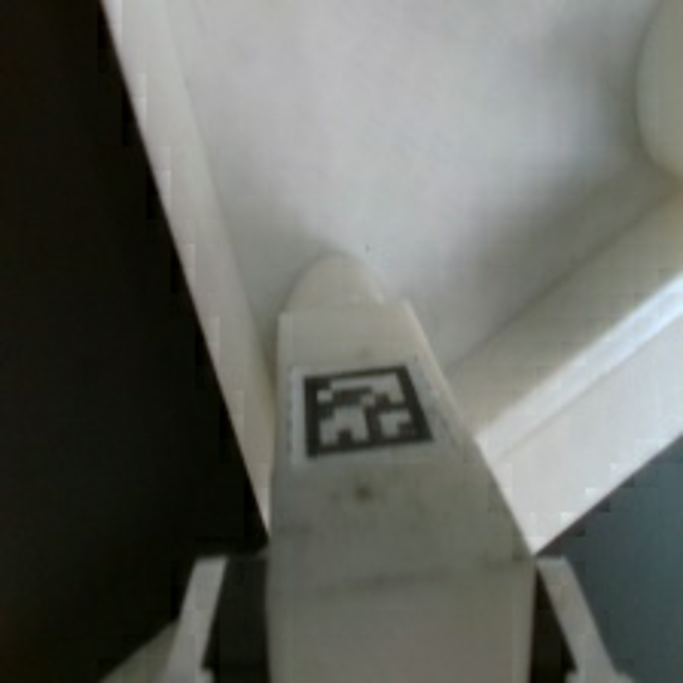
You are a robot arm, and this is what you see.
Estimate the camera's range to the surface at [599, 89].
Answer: That's 14.0 centimeters.
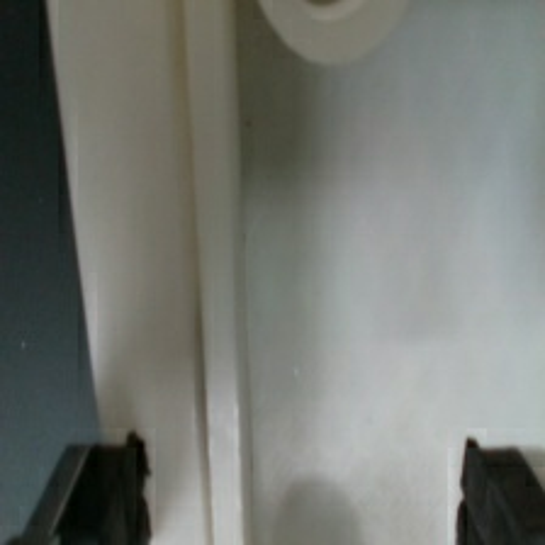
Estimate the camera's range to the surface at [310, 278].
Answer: That's 10.0 centimeters.
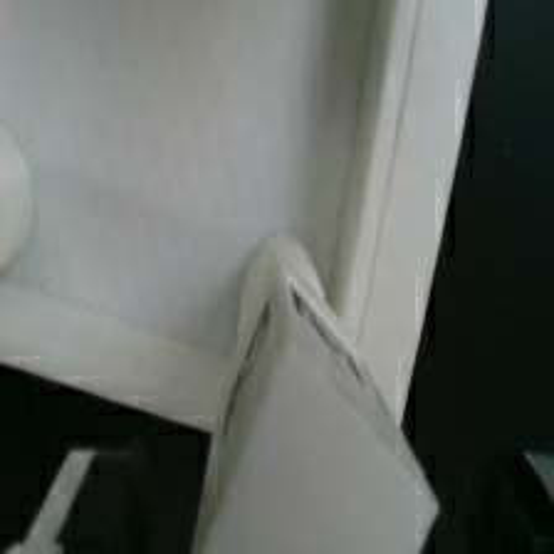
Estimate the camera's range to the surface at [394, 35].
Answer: That's 12.0 centimeters.
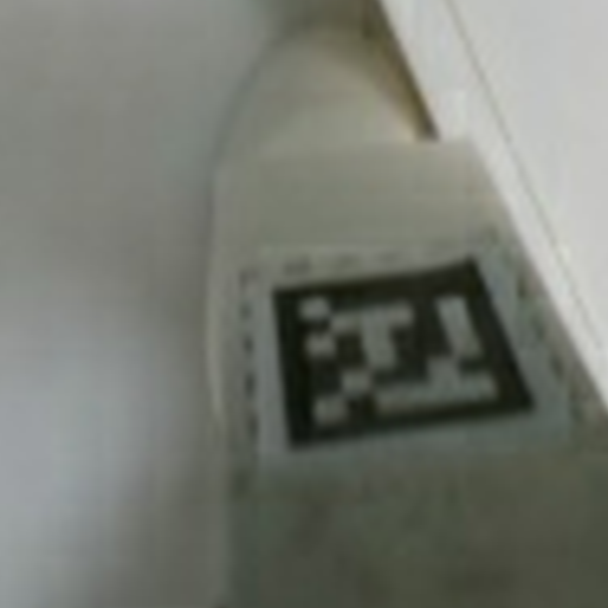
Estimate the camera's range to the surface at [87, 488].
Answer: That's 16.2 centimeters.
